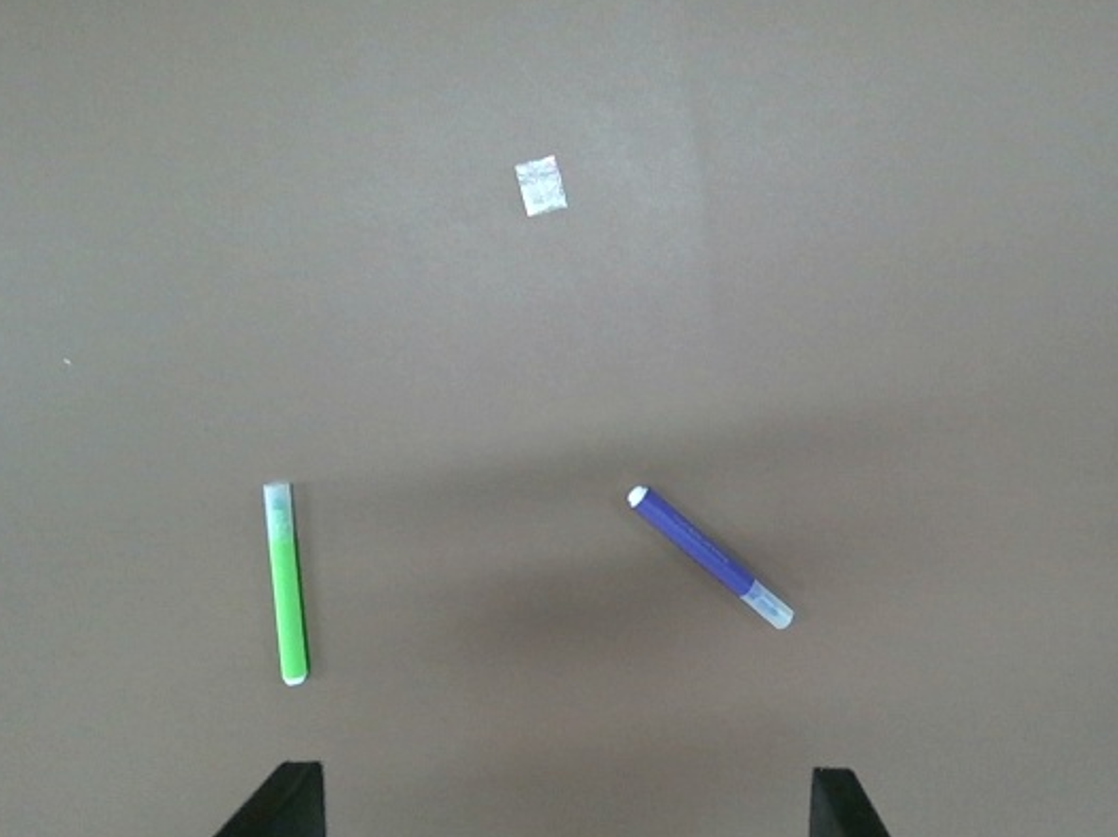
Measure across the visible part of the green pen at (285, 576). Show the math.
Physical size ≈ 13.3 cm
Edges: (276, 482), (296, 685)
Size in pixels = √((296 − 276)² + (685 − 482)²) = 204 px
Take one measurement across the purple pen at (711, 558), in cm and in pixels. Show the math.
Physical size ≈ 13.5 cm
Edges: (631, 490), (788, 623)
Size in pixels = √((788 − 631)² + (623 − 490)²) = 206 px
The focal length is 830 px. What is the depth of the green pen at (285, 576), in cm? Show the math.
Depth = focal length × physical size / size in pixels = 830 × 13.3 / 204 = 54.1 cm
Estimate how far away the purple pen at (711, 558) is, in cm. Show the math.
Depth = focal length × physical size / size in pixels = 830 × 13.5 / 206 = 54.4 cm
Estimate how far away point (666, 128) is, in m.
0.473
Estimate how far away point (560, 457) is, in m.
0.511
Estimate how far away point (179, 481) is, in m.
0.508
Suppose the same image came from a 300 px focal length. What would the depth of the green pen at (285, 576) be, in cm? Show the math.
Depth = focal length × physical size / size in pixels = 300 × 13.3 / 204 = 19.6 cm
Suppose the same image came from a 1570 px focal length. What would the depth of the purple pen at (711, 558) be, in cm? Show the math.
Depth = focal length × physical size / size in pixels = 1570 × 13.5 / 206 = 102.9 cm
